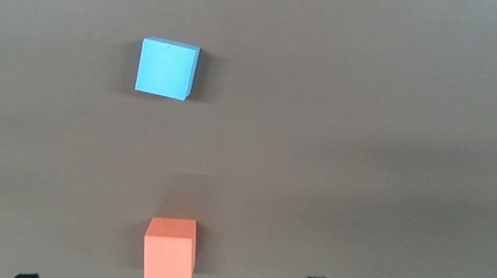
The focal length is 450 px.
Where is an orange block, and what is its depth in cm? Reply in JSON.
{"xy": [170, 236], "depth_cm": 57.0}
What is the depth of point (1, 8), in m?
0.568
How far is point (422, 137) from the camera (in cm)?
57.4
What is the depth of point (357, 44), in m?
0.553
